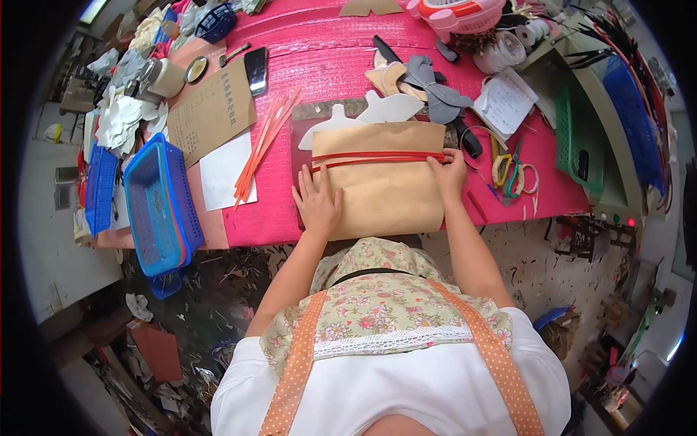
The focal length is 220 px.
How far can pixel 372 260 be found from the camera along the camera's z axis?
44.2cm

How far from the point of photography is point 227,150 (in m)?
0.524

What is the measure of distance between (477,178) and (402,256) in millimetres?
293

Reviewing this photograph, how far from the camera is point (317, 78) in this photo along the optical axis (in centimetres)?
49.7

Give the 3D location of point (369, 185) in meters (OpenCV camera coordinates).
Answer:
(0.020, -0.066, 0.502)

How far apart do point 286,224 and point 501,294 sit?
19.63 inches

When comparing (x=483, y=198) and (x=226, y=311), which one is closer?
(x=483, y=198)

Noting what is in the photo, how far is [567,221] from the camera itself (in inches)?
48.25

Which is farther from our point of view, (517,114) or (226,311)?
(226,311)

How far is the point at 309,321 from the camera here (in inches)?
8.85

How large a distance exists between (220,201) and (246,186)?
0.332ft

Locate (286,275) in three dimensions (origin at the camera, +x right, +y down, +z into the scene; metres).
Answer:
(-0.137, 0.112, 0.386)

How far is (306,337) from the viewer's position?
0.197 metres

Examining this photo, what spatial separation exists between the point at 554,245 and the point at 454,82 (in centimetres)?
159.5

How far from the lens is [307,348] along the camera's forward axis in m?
0.184

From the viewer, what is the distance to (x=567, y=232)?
122.7cm

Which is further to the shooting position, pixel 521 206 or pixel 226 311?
pixel 226 311

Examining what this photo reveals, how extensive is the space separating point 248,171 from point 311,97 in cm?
25.2

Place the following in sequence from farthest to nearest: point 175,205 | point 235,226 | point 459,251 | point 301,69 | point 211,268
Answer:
point 211,268
point 235,226
point 301,69
point 175,205
point 459,251

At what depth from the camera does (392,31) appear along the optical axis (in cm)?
47.0

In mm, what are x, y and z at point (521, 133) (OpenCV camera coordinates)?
(465, -235, 492)

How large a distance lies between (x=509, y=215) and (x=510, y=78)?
0.414 meters

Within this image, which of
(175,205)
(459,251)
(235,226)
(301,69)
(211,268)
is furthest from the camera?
(211,268)
